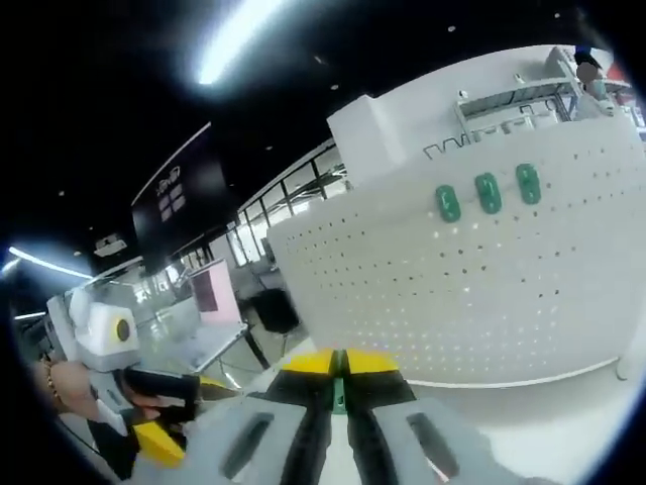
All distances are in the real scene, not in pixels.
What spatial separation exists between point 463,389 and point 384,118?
9.494 ft

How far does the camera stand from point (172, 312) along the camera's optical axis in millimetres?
3139

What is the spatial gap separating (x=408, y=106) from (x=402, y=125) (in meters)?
0.288

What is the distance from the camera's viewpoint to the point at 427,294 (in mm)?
270

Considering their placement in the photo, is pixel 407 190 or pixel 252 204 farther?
pixel 252 204

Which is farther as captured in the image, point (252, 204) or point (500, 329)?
point (252, 204)

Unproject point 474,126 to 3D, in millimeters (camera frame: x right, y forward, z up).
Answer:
(1570, 1746, 1373)

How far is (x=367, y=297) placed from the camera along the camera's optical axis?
1.106 feet

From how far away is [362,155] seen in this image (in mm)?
2599

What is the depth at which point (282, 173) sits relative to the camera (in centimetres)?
457.5

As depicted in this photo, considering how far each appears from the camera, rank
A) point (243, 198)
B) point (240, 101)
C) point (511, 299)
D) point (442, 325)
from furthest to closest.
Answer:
point (243, 198) > point (240, 101) > point (442, 325) > point (511, 299)

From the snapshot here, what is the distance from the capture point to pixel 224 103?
176.4cm

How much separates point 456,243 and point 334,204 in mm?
182

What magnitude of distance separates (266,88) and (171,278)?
16.129 feet

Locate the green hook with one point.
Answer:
[339, 397]

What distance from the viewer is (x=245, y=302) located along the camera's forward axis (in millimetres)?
3936

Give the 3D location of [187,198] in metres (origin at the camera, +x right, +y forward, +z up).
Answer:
(-0.470, 0.545, 0.158)

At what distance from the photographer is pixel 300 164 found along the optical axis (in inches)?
164.88
